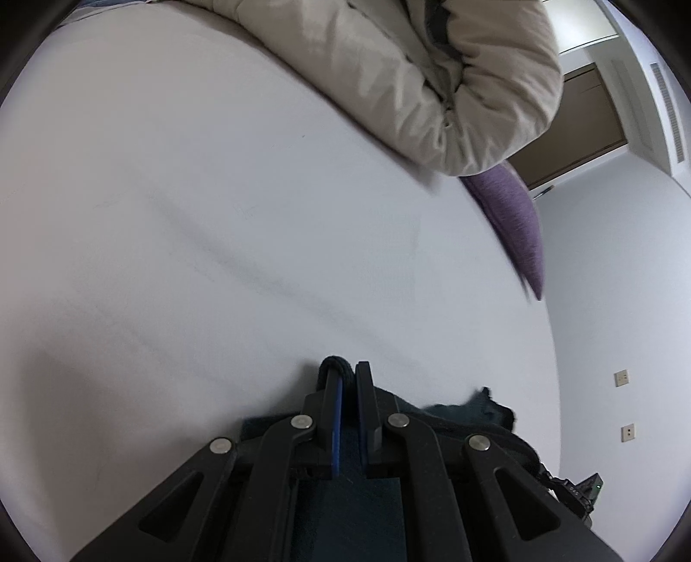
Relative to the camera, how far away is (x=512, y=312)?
0.432 meters

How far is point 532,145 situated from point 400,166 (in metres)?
2.486

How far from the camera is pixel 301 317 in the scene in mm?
137

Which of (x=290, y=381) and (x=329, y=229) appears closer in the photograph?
(x=290, y=381)

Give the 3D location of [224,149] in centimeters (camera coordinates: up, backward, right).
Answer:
(9.4, -13.5, -7.7)

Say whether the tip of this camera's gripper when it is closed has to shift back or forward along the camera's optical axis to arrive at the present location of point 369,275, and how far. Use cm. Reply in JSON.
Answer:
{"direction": "forward", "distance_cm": 5.5}

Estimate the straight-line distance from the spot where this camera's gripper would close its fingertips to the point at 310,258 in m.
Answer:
0.067

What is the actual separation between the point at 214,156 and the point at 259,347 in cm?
11.6

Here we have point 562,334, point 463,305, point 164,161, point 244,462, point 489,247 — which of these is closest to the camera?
point 244,462

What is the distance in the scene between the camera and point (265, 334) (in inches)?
4.76

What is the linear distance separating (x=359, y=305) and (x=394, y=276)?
5.0cm

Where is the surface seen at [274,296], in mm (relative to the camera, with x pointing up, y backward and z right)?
(1, -131, -36)

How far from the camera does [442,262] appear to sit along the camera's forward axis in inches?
10.86

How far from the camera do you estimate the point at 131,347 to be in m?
0.078

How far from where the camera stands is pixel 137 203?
0.092 metres

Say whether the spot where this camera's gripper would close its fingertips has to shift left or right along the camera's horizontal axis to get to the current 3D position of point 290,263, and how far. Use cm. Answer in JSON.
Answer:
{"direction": "left", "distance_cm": 3.1}

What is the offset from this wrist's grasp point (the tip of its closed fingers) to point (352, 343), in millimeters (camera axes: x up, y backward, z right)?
(8, -24, 3)

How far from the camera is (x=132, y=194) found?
91 mm

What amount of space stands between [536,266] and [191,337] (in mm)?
718

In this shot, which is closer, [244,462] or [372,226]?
[244,462]

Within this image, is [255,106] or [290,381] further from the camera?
[255,106]

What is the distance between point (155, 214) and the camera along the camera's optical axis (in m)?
0.098

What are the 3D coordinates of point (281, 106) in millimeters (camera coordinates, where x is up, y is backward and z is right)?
(171, -186, -59)

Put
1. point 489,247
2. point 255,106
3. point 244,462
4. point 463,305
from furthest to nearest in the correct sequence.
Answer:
point 489,247 > point 463,305 > point 255,106 > point 244,462

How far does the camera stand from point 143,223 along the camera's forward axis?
3.67 inches

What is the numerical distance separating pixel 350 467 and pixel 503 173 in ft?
2.235
